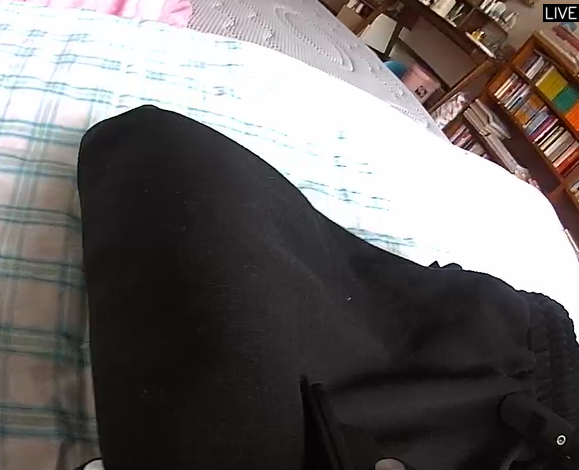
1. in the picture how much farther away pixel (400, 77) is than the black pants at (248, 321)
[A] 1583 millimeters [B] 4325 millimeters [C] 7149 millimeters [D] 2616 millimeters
D
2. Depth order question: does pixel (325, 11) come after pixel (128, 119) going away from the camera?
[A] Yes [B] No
A
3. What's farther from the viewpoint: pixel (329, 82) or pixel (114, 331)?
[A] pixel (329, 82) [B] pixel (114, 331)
A
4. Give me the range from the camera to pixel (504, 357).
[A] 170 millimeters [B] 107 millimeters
A
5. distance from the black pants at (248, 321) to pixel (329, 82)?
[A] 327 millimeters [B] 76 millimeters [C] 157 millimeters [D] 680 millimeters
A
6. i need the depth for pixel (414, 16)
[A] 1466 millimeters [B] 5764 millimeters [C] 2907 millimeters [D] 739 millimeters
C
